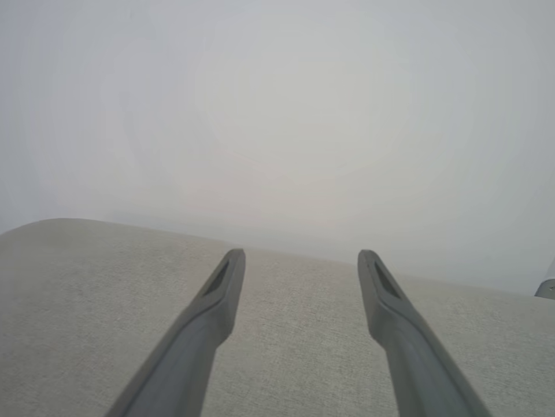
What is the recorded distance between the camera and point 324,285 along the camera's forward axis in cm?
35.0

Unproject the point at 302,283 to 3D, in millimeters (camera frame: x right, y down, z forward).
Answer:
(31, 94, 353)

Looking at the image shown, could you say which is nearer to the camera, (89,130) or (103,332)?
(103,332)

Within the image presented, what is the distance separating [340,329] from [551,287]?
1.510 ft

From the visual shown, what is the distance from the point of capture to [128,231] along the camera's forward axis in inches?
19.91

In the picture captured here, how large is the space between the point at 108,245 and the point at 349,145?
0.420m

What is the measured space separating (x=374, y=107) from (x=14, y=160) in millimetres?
946

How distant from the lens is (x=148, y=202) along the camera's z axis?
2.267 feet

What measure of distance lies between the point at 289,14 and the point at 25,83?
642mm

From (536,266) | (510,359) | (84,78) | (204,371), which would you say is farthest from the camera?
(84,78)

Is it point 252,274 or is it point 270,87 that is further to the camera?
point 270,87

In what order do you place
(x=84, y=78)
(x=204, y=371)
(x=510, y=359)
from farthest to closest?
(x=84, y=78), (x=510, y=359), (x=204, y=371)

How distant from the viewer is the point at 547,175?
1.279 feet

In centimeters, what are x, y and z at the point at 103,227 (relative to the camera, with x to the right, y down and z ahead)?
(-31.4, 3.5, 52.9)

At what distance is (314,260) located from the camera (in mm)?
413

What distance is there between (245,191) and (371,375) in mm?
417

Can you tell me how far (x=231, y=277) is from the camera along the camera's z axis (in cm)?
9.2

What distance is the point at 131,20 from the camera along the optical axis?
0.507 meters

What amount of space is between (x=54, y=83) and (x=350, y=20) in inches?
24.88

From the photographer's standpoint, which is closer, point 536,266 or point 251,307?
point 251,307

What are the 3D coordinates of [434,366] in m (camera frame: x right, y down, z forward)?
(0.035, 0.036, 0.061)

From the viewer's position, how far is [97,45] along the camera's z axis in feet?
1.808

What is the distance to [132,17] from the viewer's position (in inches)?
19.84
